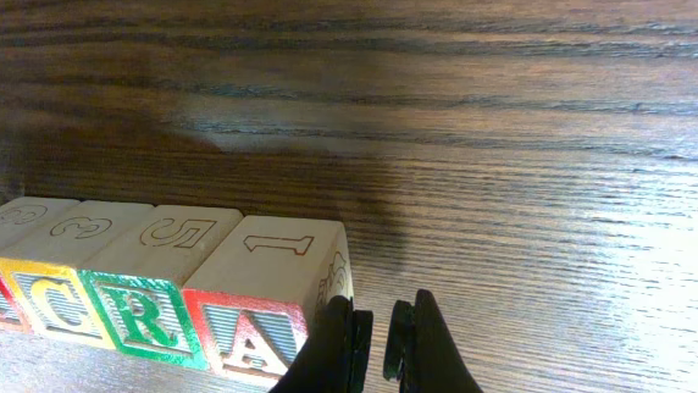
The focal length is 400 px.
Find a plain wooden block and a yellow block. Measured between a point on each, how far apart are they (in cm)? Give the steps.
Plain wooden block: at (273, 272), depth ≈ 9.2 cm
Yellow block: at (51, 295), depth ≈ 10.7 cm
Gap across the image ≈ 6.4 cm
Depth gap = 10.7 - 9.2 = 1.5 cm
Total distance = sqrt(gap across the image^2 + depth gap^2) = sqrt(6.4^2 + 1.5^2) = 6.6 cm
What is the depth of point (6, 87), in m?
0.12
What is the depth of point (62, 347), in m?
0.19
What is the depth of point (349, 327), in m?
0.08
